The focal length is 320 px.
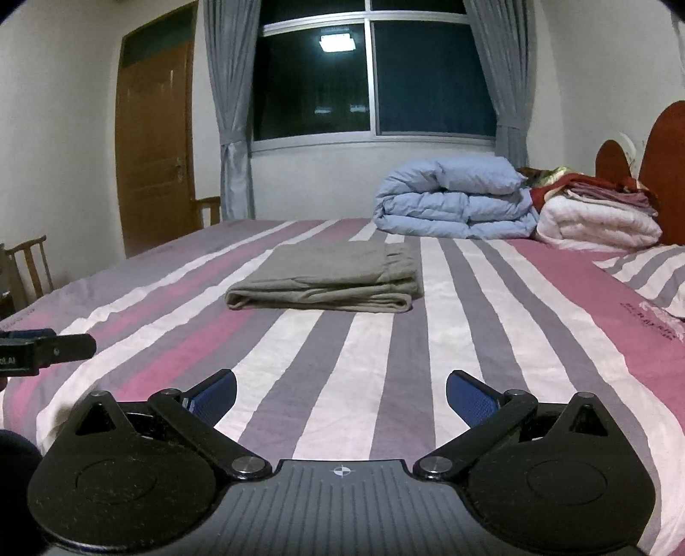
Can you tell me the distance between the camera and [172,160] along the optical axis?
1.90 m

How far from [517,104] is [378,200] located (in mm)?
1286

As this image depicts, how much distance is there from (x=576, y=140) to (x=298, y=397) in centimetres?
205.9

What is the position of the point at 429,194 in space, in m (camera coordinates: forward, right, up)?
(0.979, 0.281, 0.331)

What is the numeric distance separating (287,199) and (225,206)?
15.77 inches

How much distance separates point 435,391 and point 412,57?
2.07m

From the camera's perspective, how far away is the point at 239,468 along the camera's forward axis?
0.06 meters

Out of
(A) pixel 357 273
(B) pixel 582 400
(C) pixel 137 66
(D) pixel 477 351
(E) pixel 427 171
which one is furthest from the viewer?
(C) pixel 137 66

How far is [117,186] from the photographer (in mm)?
2033

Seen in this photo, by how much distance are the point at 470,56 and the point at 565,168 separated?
1.29 m

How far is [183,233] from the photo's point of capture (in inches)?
81.80

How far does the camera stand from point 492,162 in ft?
2.92

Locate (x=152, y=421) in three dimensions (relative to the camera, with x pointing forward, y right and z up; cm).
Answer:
(7.2, -5.3, -3.5)

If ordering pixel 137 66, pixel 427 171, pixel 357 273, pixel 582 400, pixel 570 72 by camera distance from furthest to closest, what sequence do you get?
pixel 137 66
pixel 570 72
pixel 427 171
pixel 357 273
pixel 582 400

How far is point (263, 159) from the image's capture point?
1893 millimetres

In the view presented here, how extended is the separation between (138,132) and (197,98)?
59.0 cm

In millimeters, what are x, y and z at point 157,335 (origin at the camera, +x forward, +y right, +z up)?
(398, -266, -57)

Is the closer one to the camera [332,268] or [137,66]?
[332,268]

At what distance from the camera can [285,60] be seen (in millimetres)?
1686

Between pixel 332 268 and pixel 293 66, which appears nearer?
pixel 332 268

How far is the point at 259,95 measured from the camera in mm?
1801

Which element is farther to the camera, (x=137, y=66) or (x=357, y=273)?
(x=137, y=66)

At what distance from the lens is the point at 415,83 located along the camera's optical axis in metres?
1.63
